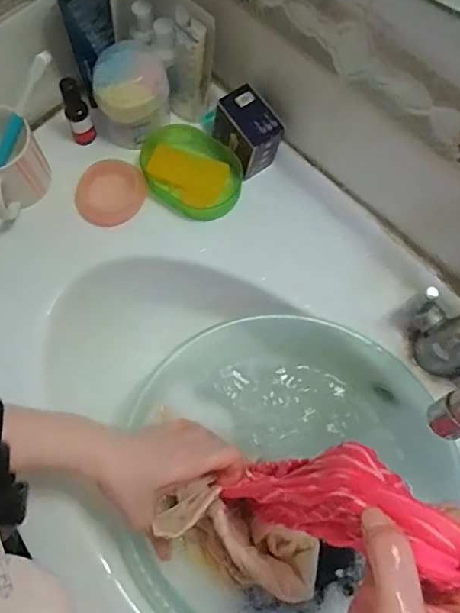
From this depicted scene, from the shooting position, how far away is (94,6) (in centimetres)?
54.5

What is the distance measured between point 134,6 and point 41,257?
0.981 feet

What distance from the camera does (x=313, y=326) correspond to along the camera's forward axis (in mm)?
566

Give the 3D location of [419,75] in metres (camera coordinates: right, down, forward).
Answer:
(0.149, -0.183, 0.442)

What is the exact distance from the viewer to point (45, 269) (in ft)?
1.937

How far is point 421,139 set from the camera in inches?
19.13

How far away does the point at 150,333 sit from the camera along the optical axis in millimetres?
637

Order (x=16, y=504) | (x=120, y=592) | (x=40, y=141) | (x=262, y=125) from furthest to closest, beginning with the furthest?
(x=40, y=141)
(x=262, y=125)
(x=120, y=592)
(x=16, y=504)

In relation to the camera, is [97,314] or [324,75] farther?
[97,314]

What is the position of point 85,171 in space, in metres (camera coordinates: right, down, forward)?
(-0.168, -0.157, 0.607)

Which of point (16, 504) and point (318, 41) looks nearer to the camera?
point (16, 504)

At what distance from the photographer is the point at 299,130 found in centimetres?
58.7

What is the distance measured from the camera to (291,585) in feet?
1.464

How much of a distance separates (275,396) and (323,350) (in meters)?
0.074

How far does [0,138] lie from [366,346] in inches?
17.52

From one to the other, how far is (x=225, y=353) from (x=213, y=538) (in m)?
0.201

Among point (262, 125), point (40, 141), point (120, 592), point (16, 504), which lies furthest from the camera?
point (40, 141)

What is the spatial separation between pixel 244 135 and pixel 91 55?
195 millimetres

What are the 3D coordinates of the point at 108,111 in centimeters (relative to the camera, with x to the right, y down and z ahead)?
(-13.6, -21.7, 58.7)

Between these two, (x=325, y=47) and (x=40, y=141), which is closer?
(x=325, y=47)

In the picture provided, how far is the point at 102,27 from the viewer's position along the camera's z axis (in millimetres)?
572

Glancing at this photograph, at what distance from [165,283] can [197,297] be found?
4.0 centimetres

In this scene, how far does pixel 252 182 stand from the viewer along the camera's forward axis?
623 mm
